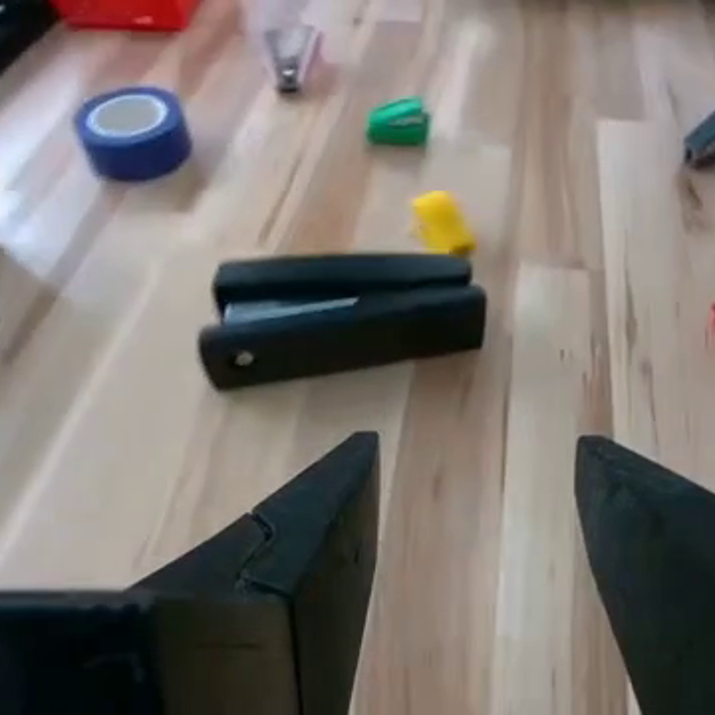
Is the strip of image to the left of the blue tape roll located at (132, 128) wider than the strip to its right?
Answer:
No
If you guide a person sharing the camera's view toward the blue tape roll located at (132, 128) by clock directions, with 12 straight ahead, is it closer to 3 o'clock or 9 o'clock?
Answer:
9 o'clock
